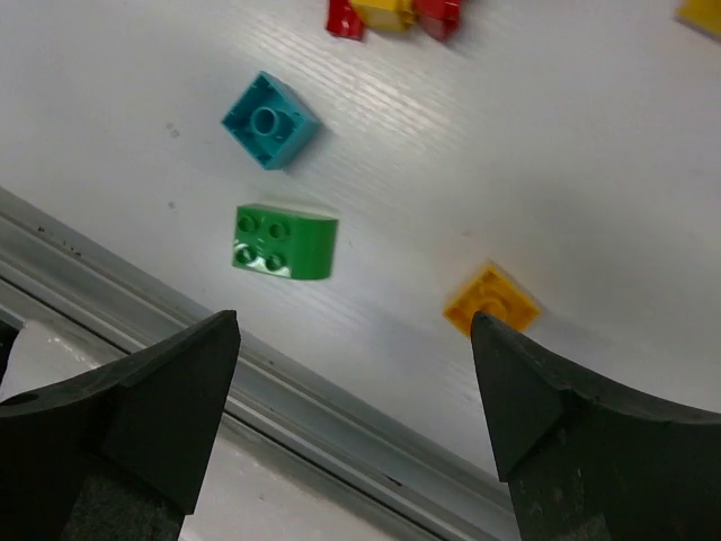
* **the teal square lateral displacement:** 43 mm to the left
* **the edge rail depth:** 256 mm
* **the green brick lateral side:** left
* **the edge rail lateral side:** left
